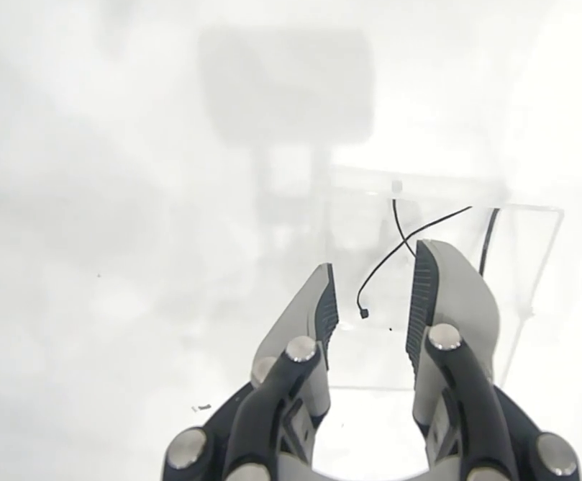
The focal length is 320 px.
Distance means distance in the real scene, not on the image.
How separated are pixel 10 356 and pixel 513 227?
11.31 inches

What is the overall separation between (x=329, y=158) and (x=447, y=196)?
0.059 metres

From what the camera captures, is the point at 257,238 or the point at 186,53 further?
the point at 257,238

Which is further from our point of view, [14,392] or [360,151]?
[14,392]

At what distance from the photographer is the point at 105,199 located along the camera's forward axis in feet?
0.581

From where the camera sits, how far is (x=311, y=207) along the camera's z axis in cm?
16.0

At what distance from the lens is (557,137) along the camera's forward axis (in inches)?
4.94

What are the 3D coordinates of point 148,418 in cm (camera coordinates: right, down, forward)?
(-8.7, 11.6, 22.7)

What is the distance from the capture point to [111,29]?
151 mm

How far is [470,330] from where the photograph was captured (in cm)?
7.7

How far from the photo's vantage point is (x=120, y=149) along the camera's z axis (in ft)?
0.549

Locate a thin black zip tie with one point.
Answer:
[404,240]

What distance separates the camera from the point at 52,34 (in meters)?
0.156

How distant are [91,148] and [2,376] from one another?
0.156 metres

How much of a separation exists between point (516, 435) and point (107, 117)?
0.610 ft

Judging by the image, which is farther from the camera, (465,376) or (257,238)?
(257,238)

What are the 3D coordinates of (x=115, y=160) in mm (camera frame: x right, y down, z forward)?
(-73, -34, 169)

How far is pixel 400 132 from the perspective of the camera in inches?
5.52

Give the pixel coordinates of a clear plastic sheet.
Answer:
(520,268)
